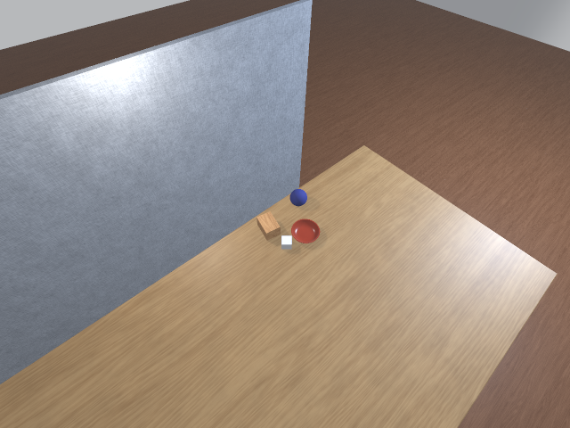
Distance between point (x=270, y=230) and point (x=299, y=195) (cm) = 15.3
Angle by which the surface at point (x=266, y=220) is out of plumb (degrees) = 90
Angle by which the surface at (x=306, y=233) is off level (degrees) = 1
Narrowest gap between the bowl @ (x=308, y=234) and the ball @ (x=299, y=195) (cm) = 5.2
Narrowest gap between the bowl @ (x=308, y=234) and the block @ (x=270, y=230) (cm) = 3.3
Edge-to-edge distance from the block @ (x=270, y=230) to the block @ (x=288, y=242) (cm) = 2.1
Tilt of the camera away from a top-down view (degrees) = 36
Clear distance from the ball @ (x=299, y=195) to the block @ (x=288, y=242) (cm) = 11.9
